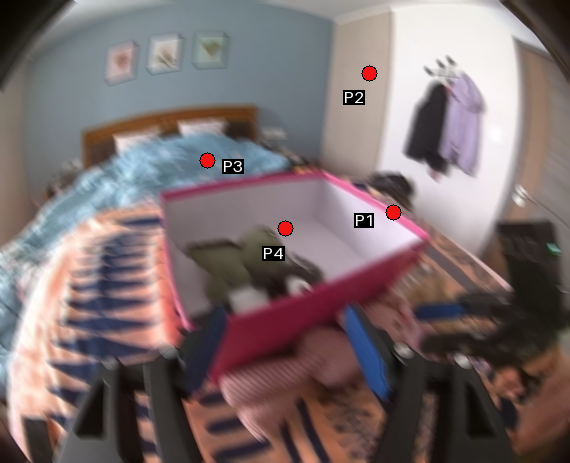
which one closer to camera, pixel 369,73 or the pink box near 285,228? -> Pretty sure it's the pink box near 285,228.
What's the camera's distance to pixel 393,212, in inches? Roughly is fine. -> Maybe 12 in.
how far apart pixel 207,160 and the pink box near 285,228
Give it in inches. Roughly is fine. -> Close to 49 in.
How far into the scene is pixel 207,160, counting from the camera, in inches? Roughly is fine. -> The camera is 54 in from pixel 207,160.
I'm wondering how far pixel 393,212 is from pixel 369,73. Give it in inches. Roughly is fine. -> About 82 in apart.
